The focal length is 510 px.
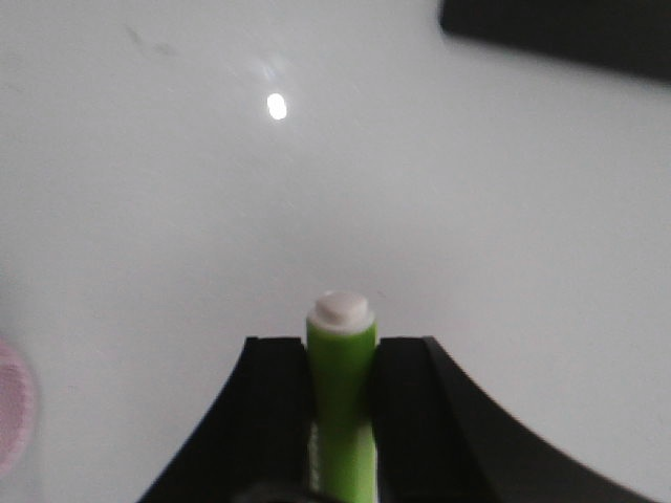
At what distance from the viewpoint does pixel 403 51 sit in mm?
300

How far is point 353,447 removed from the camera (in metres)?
0.11

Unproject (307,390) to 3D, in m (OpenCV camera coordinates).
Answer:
(-0.005, 0.030, 0.104)

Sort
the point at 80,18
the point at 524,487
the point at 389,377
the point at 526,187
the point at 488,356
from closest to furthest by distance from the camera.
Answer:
the point at 524,487, the point at 389,377, the point at 488,356, the point at 526,187, the point at 80,18

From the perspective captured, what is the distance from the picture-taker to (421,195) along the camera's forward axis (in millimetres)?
282

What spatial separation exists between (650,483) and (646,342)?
0.218 feet

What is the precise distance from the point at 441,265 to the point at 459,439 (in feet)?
0.64

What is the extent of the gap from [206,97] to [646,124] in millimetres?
247

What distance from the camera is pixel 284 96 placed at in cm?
29.6

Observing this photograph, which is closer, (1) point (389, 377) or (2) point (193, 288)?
(1) point (389, 377)

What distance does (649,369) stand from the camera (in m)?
0.26

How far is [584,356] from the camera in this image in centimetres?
26.1

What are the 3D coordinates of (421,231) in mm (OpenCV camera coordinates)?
(48, -4, 278)

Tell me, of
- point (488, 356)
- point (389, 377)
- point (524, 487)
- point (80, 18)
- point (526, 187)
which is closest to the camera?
point (524, 487)

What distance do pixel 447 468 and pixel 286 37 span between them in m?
0.28

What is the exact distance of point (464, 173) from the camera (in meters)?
0.28

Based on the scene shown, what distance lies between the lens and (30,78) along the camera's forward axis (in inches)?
11.87

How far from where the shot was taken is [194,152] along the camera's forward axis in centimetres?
29.0

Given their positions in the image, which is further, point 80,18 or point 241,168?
point 80,18

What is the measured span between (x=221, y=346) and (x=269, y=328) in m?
0.03

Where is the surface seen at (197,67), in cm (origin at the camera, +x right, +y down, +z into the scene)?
(-7.8, -10.0, 30.1)

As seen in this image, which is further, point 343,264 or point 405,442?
point 343,264

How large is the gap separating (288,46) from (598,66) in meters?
0.18
